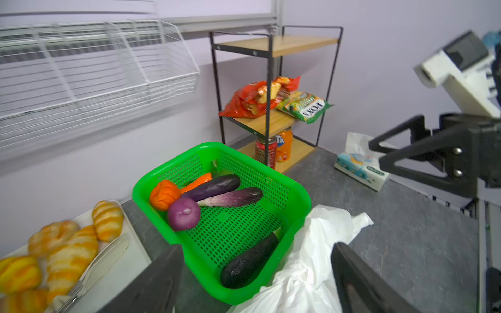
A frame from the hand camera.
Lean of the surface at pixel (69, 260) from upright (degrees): 69°
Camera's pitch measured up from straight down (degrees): 53°
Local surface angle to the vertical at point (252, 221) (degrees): 88°
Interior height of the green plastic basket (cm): 9.3 centimeters
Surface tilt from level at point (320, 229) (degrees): 35°
